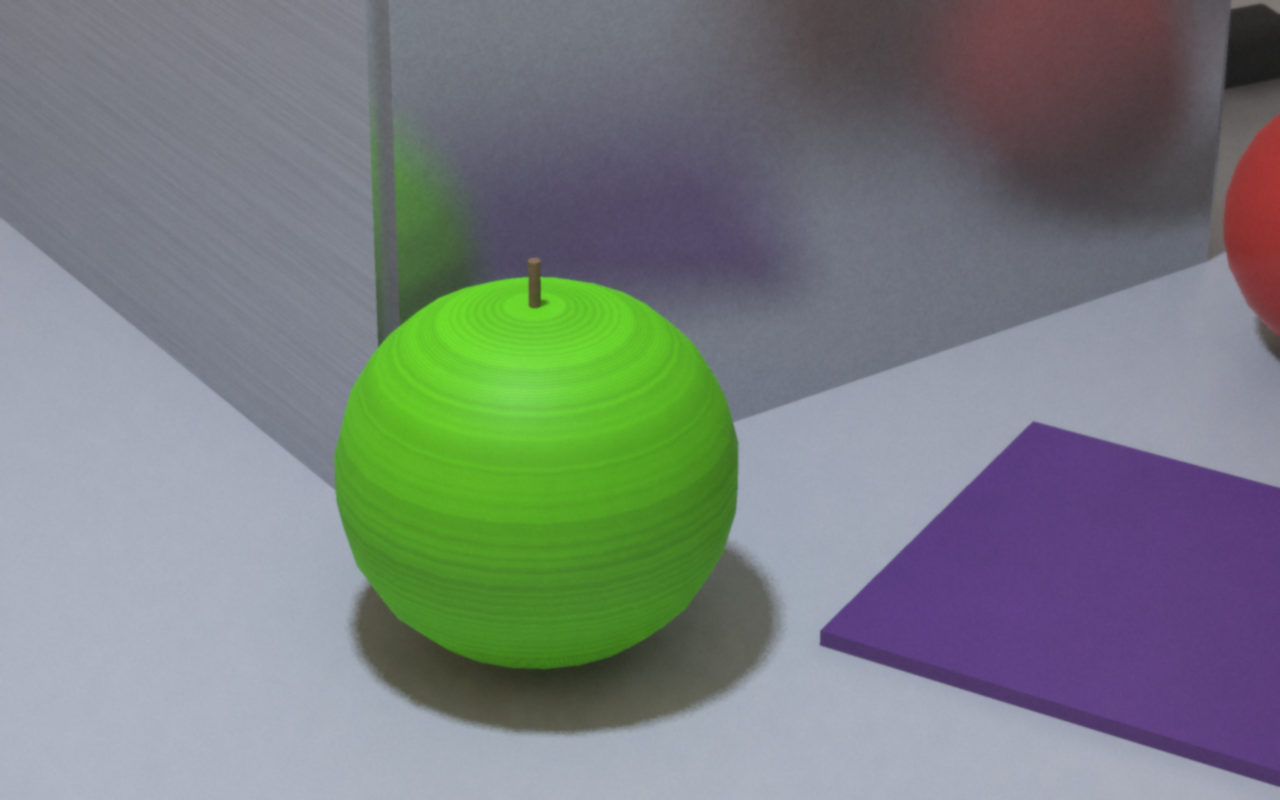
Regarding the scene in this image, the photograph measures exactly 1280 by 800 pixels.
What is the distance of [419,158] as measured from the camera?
2.593 feet

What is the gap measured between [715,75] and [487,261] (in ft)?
0.219

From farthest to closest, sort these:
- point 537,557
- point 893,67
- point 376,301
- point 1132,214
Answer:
point 1132,214, point 893,67, point 376,301, point 537,557

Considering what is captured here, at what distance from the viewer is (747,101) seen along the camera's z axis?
2.746 ft

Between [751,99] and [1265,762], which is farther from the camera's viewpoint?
[751,99]

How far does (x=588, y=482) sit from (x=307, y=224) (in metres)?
0.118

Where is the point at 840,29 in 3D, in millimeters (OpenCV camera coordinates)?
(45, -83, 844)

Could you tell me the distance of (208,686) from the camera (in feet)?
2.546

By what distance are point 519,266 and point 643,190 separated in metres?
0.034

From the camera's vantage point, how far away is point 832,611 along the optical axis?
0.802 metres

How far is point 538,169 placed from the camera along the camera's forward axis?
810 millimetres

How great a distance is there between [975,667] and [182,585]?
0.172 metres

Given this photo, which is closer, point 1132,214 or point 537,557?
point 537,557

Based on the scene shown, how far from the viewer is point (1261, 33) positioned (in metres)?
1.035

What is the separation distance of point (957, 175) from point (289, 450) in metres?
0.170

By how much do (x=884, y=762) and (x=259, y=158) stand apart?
0.200 meters

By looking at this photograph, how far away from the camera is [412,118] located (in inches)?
30.90

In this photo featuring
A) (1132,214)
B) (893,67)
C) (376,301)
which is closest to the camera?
(376,301)

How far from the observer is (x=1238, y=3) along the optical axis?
1.095 m

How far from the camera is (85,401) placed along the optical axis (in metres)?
0.883

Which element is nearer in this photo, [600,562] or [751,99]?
[600,562]

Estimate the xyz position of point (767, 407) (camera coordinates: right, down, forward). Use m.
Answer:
(0.030, 0.002, 0.879)

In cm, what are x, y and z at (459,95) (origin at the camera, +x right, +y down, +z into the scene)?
(-3.8, -6.4, 79.0)
